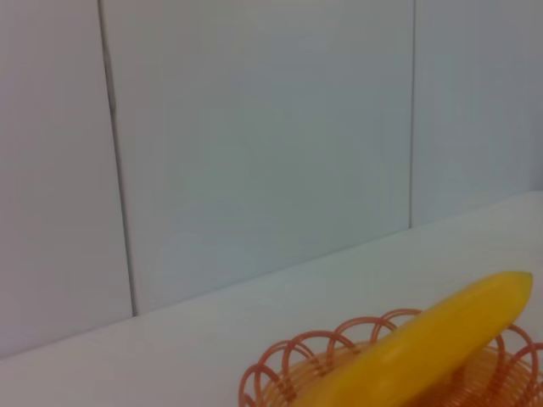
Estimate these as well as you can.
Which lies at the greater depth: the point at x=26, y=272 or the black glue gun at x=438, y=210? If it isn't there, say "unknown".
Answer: unknown
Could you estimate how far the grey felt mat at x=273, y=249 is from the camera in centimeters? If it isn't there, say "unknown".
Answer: unknown
